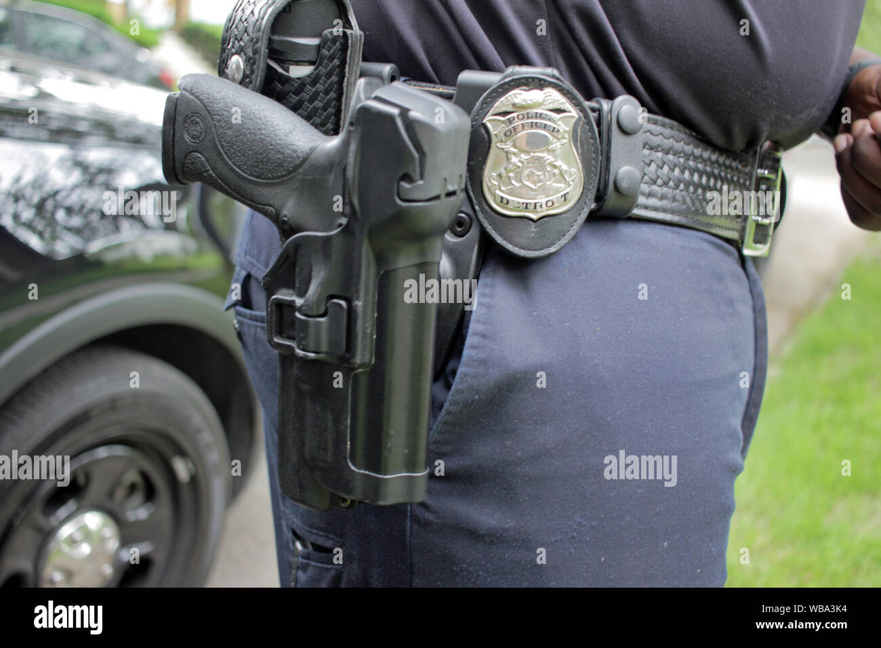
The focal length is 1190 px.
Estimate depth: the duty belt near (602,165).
64.6cm.
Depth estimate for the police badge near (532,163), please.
63.3cm.
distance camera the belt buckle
73.1cm.
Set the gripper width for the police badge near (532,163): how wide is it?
6.8cm.
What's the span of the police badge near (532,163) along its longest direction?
9.7cm.
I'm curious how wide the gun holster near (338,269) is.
9.5cm.
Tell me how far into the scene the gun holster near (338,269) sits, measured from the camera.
62.7cm.
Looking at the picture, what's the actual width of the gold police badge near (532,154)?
4.7cm.
